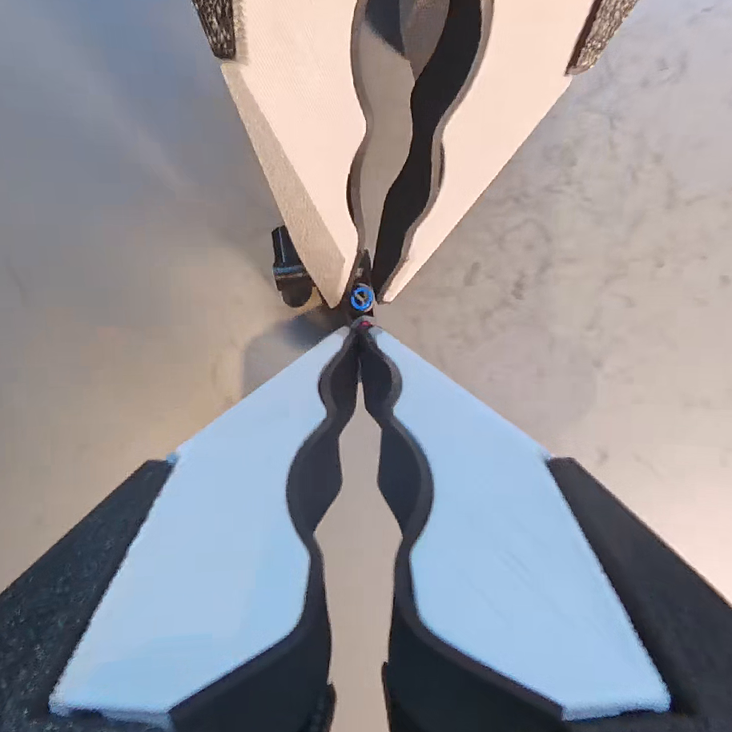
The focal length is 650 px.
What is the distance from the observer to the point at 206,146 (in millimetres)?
170

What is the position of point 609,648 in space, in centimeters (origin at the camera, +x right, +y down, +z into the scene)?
(2.6, 3.0, 6.7)

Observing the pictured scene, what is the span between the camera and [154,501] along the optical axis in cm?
8.7

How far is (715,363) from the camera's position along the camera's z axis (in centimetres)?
18.2

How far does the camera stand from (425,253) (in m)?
0.146

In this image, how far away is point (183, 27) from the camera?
0.167m

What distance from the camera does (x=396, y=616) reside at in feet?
0.241

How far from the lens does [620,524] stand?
83 mm

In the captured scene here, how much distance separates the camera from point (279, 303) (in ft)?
0.574

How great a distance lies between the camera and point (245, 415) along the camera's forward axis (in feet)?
0.344
